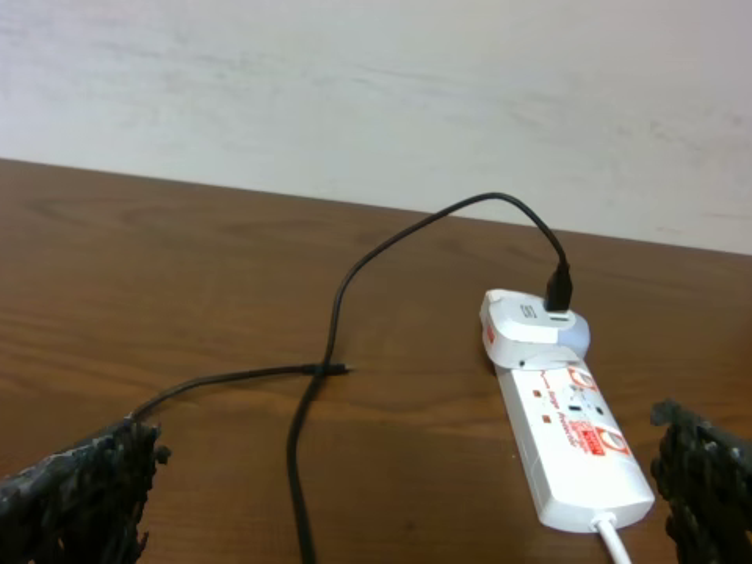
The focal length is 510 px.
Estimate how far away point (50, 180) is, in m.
0.545
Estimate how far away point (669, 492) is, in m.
0.093
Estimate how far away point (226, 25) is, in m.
0.507
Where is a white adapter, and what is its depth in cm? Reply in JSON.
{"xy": [592, 495], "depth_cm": 26.2}
